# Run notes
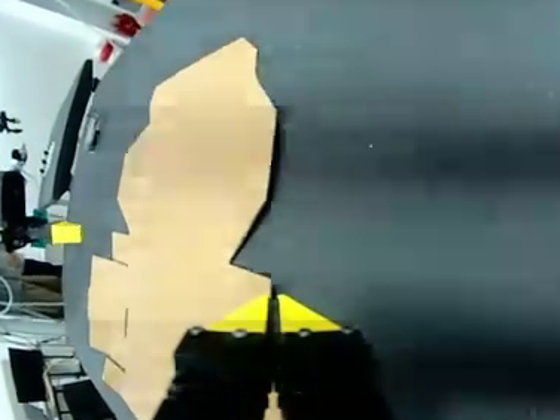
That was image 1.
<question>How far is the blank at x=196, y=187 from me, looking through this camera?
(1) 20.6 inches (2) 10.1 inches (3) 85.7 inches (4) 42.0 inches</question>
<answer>2</answer>
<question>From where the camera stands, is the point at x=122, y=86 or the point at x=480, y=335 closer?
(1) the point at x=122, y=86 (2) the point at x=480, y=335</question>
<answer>2</answer>
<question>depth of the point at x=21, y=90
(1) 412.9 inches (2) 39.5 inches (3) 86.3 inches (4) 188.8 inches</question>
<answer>3</answer>
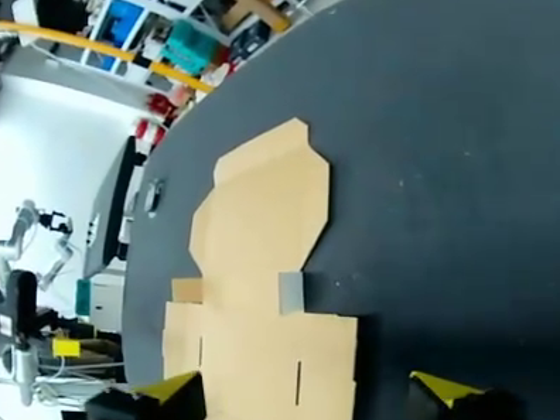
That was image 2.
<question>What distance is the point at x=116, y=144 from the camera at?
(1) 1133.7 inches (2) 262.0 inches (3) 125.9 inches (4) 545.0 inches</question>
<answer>3</answer>
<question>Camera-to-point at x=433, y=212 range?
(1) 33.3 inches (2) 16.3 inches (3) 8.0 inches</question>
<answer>3</answer>
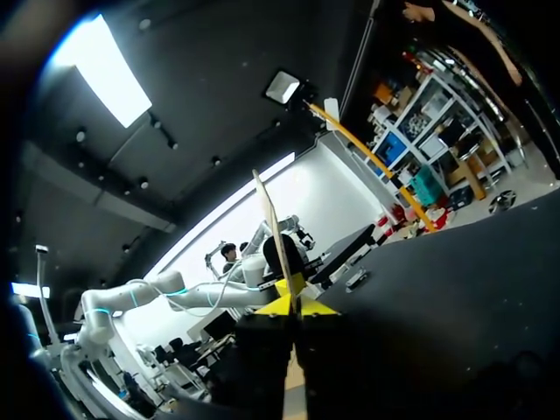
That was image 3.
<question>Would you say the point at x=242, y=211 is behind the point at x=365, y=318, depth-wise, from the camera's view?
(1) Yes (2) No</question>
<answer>1</answer>
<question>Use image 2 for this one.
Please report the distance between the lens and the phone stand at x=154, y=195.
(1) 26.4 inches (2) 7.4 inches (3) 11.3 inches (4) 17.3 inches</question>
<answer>1</answer>
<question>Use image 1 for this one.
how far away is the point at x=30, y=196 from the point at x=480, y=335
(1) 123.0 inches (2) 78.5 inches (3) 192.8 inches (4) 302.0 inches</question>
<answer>1</answer>
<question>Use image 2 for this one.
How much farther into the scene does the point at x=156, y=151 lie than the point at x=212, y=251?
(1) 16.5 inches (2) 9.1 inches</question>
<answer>1</answer>
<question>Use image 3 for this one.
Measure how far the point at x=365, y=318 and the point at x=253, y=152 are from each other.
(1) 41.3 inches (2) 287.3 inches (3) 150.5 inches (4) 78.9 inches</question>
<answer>3</answer>
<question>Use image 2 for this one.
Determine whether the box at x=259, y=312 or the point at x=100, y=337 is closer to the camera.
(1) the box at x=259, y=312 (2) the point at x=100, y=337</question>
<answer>1</answer>
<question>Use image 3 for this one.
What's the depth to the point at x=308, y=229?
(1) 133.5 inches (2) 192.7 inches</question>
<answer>1</answer>
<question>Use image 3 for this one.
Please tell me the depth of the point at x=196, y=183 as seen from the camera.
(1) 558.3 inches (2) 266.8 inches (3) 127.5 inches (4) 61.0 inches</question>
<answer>3</answer>
